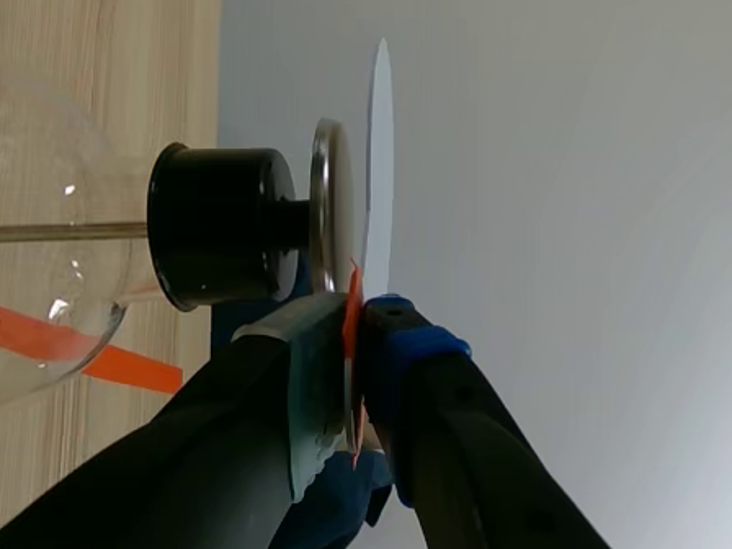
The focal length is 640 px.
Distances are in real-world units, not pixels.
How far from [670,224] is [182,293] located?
3.166 feet

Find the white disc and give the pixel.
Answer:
(378, 159)

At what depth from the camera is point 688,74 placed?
0.842m

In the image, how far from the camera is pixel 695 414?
116.2cm

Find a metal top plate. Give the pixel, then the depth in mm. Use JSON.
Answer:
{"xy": [329, 208], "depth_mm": 140}

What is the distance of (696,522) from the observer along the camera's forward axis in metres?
1.321

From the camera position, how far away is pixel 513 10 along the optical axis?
80.9 centimetres

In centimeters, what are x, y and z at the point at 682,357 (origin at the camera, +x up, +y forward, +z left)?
(-14.7, 109.5, -56.5)

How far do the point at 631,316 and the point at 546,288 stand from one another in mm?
165

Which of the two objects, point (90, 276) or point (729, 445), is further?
point (729, 445)

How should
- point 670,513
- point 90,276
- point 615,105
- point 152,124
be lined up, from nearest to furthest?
1. point 90,276
2. point 152,124
3. point 615,105
4. point 670,513

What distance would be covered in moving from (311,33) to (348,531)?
1.930ft

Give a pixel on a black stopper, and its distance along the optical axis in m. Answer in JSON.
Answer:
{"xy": [219, 226], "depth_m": 0.138}

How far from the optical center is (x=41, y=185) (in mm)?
145

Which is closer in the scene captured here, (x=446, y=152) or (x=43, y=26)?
(x=43, y=26)

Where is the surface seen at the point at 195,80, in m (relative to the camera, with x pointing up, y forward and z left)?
(0.157, 0.537, 0.138)

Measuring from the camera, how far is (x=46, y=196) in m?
0.145

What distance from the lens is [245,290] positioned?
147mm

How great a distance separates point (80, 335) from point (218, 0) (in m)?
0.532

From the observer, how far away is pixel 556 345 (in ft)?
3.549
